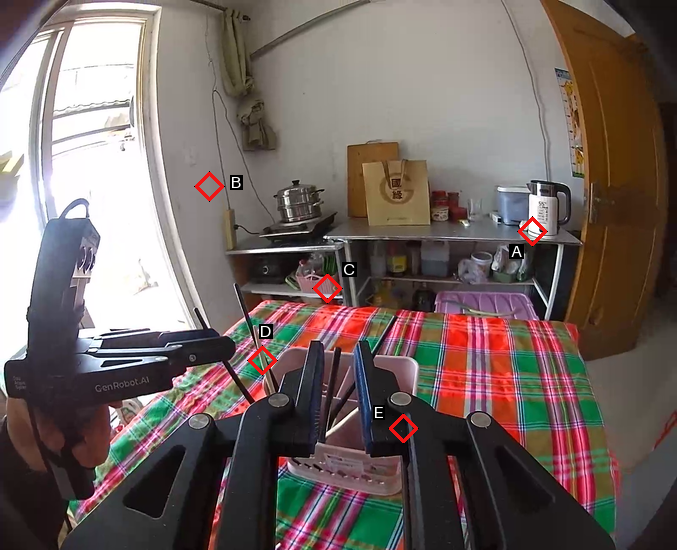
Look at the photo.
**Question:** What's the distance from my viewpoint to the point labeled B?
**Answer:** 127.5 cm.

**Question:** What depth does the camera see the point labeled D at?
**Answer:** 24.8 cm.

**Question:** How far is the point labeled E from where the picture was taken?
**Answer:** 6.9 cm.

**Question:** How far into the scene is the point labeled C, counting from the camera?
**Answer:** 131.2 cm.

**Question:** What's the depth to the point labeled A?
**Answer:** 86.3 cm.

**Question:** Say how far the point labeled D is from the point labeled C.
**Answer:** 106.6 cm.

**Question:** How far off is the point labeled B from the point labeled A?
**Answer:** 163.7 cm.

